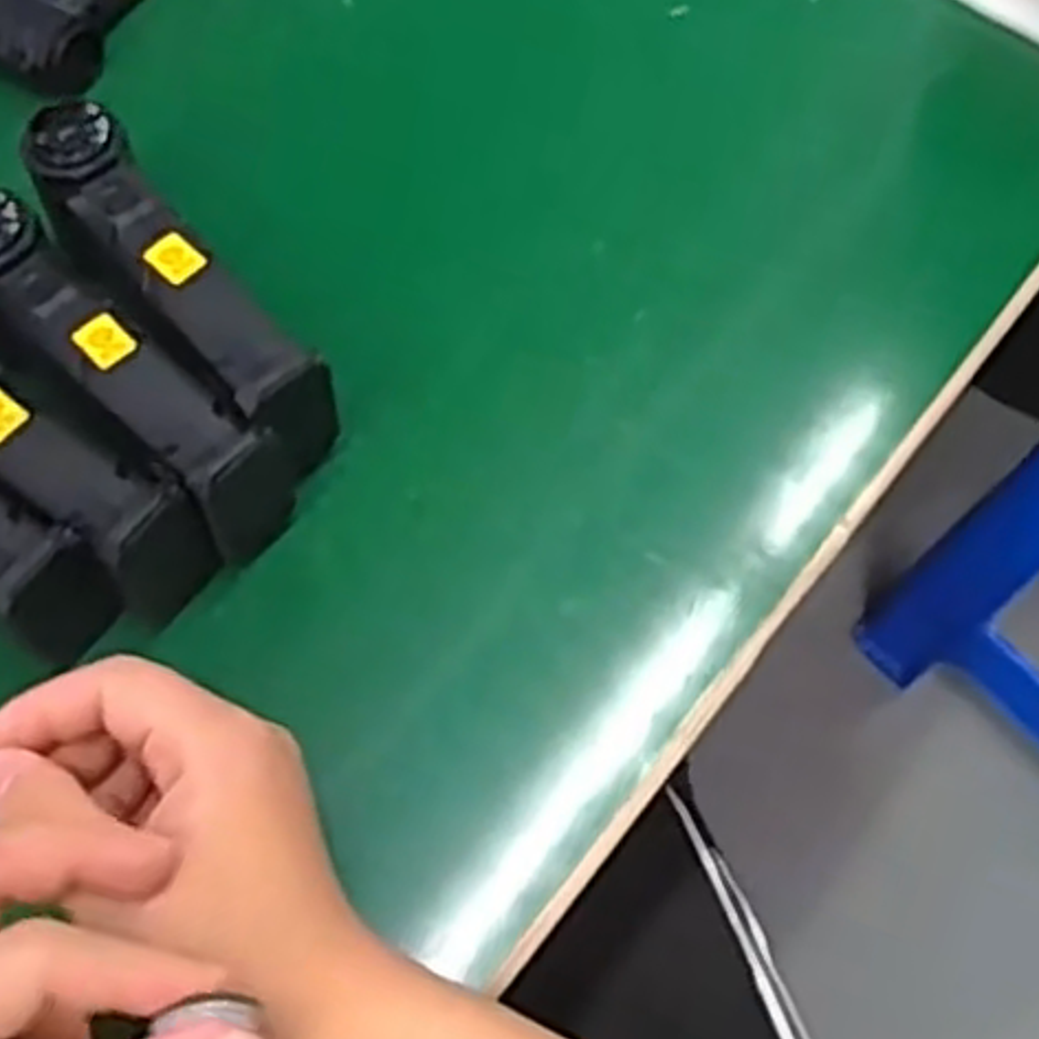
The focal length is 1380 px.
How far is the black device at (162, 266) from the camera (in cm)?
51.9
